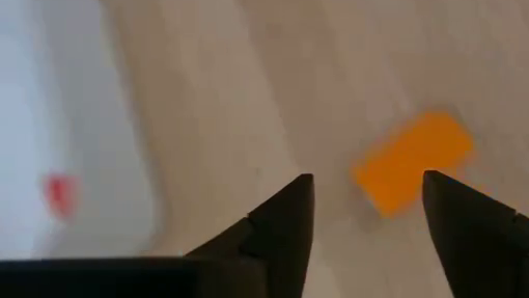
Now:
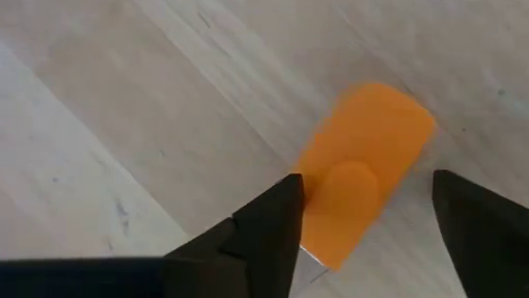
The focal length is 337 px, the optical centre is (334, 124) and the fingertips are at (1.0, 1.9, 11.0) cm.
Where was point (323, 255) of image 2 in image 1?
[378, 201]
